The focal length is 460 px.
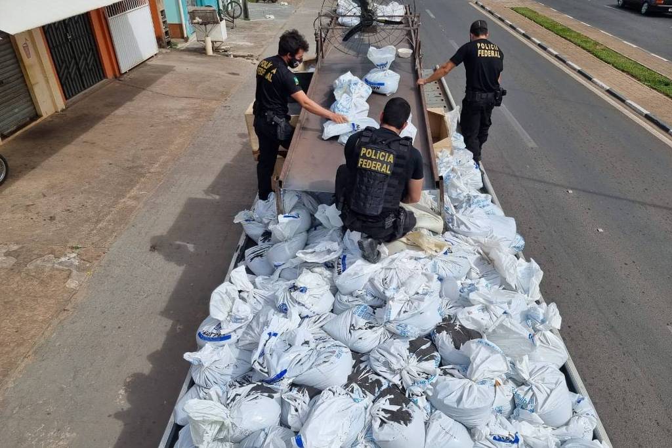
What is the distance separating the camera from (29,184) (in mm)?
6574

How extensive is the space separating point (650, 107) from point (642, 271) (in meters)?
6.32

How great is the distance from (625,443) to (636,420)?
0.27 m

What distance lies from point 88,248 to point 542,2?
23029 mm

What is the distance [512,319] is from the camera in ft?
9.91

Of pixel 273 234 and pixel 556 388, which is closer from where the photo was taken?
pixel 556 388

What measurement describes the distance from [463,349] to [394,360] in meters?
0.43

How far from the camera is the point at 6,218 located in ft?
19.1

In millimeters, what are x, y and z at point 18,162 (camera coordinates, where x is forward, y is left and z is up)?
(7113, 4960, 952)

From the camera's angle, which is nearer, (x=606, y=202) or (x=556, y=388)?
(x=556, y=388)

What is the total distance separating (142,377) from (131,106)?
23.4 feet

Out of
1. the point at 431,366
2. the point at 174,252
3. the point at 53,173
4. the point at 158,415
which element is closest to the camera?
the point at 431,366

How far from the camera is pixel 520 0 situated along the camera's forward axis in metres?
21.6

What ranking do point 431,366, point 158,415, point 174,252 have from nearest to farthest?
point 431,366 < point 158,415 < point 174,252

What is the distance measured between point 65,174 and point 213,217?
2696 mm

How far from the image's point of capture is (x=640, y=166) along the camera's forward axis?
7.27 metres

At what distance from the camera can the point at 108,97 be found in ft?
32.2

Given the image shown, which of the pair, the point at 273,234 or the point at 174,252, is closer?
the point at 273,234

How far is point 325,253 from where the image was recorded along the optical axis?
347cm

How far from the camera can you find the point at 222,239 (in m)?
5.59

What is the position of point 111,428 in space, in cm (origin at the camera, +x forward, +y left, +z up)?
(354, 174, -159)

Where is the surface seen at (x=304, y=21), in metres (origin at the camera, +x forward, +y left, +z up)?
(17.16, 1.20, 7.60)

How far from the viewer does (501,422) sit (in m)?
2.61
